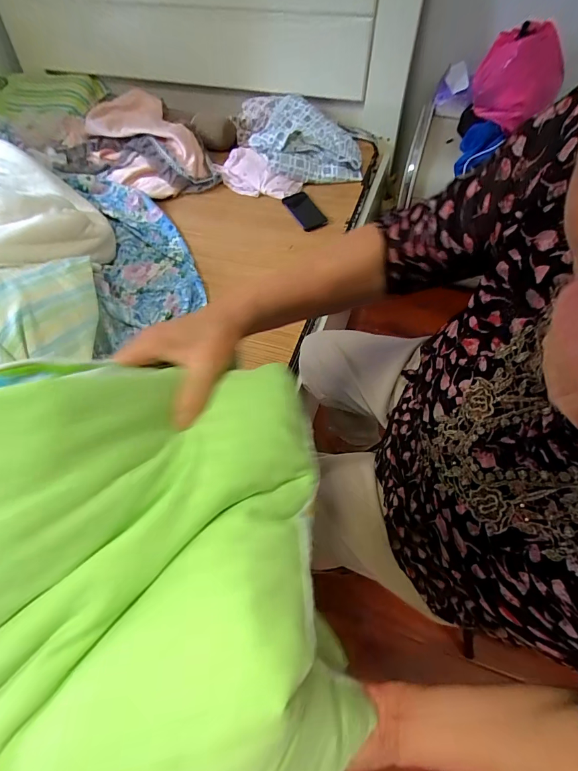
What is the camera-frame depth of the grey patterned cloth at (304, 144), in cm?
113.7
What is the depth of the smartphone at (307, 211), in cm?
105.2
